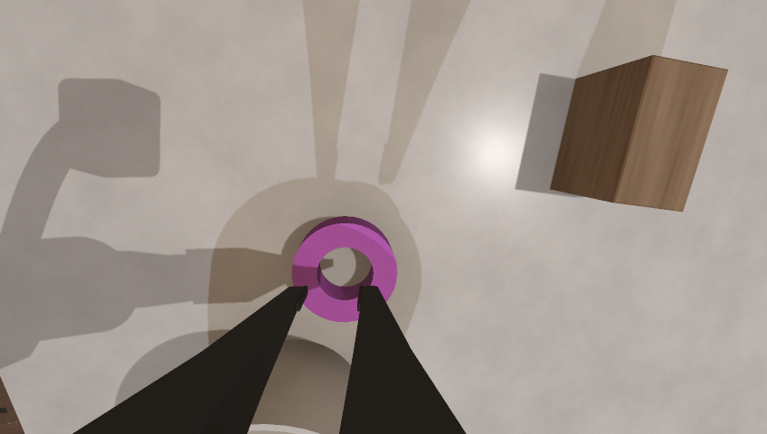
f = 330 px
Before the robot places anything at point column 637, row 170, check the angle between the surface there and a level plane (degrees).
0 deg

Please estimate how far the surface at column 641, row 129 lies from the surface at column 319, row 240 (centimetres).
17 centimeters

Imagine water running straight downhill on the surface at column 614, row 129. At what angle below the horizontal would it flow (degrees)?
90 deg

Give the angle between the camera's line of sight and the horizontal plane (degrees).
77 deg

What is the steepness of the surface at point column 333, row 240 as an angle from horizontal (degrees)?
0 deg

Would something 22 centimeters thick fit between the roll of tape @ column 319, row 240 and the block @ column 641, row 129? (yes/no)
no

